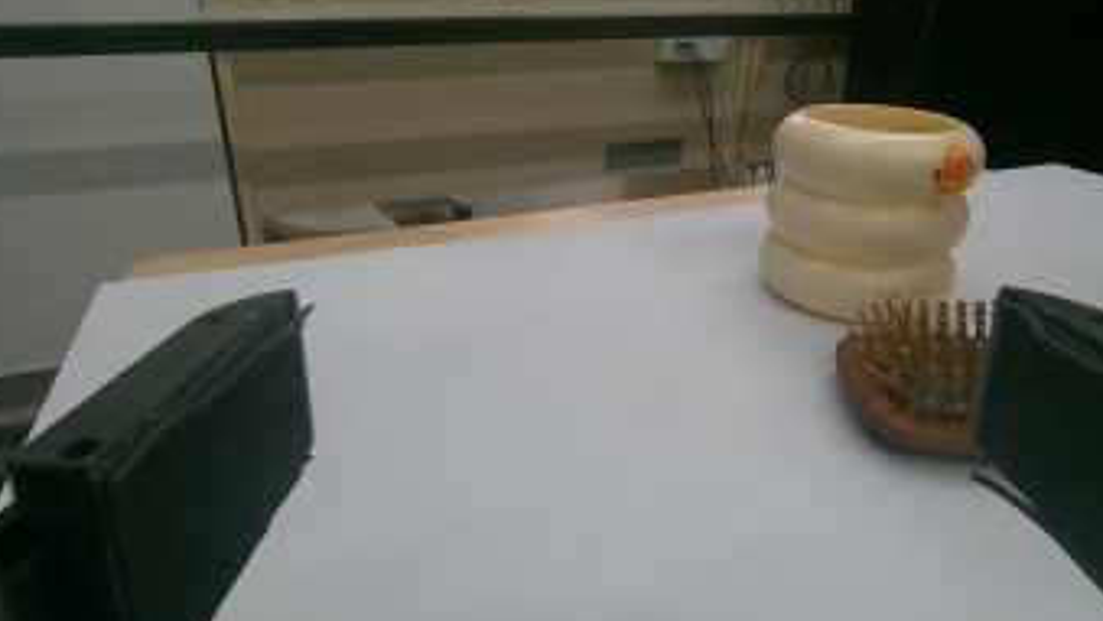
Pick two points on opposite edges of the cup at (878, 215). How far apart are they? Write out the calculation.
Actual size ≈ 10.0 cm
Edges: (765, 201), (968, 227)
Size in the image = √((968 - 765)² + (227 - 201)²) = 205 px
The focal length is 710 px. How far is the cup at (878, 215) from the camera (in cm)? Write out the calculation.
Depth = focal length · actual size / size in the image = 710 · 10.0 / 205 = 34.6 cm
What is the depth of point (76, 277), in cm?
130.6
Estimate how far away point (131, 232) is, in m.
1.315
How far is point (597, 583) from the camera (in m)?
0.211
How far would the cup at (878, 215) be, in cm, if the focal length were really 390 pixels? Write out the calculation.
Depth = focal length · actual size / size in the image = 390 · 10.0 / 205 = 19.0 cm
